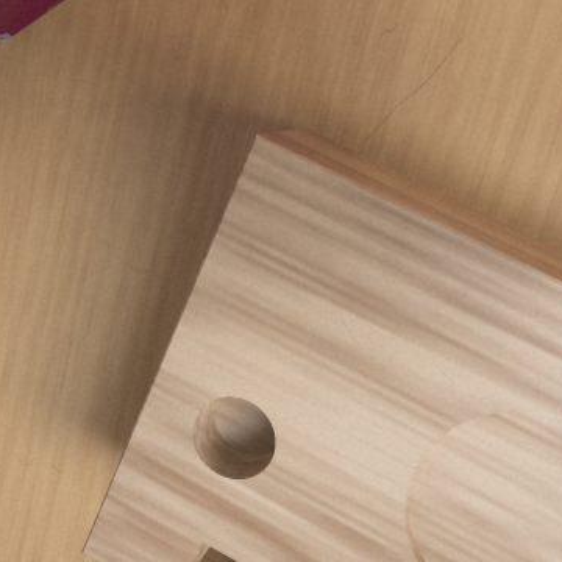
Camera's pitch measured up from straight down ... 19°
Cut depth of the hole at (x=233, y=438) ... 0.5 inches
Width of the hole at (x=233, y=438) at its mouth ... 0.6 inches
